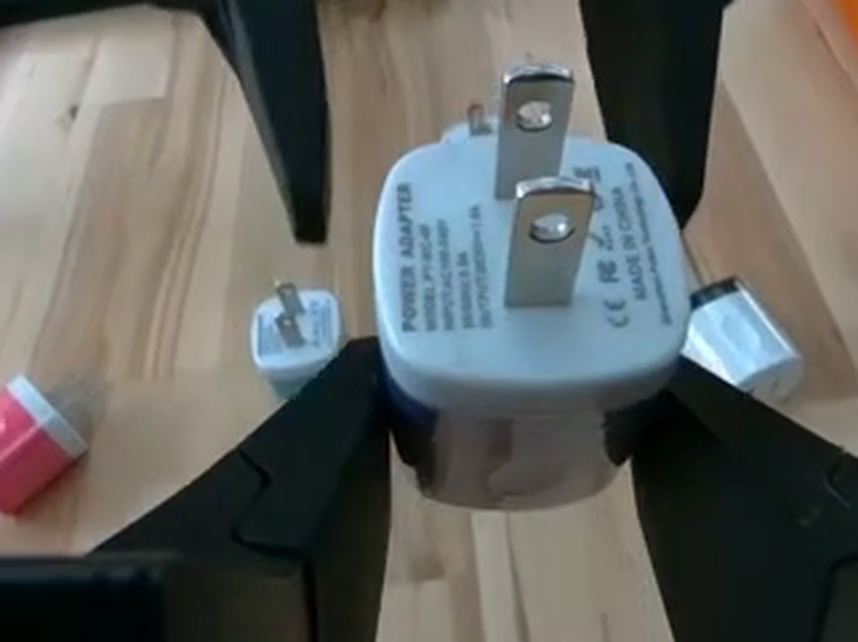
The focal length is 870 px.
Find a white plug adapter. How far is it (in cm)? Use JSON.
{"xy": [534, 289], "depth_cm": 7.6}
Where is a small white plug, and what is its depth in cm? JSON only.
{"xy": [297, 318], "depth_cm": 28.3}
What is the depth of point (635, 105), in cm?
11.1
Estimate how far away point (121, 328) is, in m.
0.343
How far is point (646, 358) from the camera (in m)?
0.075
